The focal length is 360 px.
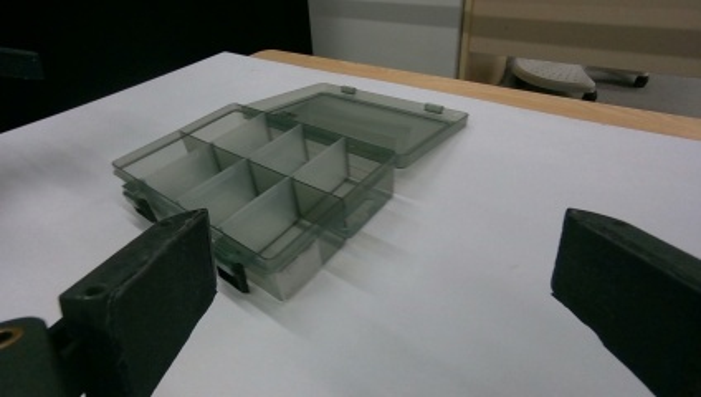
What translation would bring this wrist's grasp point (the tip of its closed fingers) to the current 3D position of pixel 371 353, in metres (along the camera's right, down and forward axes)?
(0.002, 0.074, 0.074)

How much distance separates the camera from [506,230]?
246 millimetres

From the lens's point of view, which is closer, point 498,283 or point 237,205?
point 498,283

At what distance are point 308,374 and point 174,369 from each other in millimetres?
74

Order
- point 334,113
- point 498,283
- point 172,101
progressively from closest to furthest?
point 498,283 → point 334,113 → point 172,101

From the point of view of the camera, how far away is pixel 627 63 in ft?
3.657

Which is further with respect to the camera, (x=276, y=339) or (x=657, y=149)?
(x=657, y=149)

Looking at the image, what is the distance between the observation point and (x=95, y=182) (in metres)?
0.349

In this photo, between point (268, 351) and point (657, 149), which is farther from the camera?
point (657, 149)

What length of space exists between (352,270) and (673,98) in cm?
203.4

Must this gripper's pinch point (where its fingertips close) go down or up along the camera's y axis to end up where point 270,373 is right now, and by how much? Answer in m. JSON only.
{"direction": "down", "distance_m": 0.083}

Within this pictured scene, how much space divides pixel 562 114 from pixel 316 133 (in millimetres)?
259

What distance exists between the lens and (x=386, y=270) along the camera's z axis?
231 mm

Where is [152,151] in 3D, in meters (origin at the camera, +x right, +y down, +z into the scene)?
(-0.172, -0.041, 0.312)

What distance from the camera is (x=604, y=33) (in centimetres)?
111.6

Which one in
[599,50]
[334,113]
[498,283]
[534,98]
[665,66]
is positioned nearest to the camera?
[498,283]

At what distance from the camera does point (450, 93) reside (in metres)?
0.473

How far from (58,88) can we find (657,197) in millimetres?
1096

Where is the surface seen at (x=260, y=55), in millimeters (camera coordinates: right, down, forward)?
(-171, -273, 684)

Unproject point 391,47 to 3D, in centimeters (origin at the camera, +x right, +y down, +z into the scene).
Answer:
(17.7, -64.8, 153.9)

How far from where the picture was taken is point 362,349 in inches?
7.42

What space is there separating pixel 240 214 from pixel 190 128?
154mm

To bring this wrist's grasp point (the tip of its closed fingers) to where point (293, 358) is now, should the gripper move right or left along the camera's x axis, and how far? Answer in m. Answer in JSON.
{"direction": "left", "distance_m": 0.038}

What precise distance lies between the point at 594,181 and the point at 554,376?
0.171 m

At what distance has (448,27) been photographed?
1.374 metres

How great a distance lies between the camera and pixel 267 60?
1.970ft

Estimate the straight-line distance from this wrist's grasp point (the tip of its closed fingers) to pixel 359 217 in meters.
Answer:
0.143
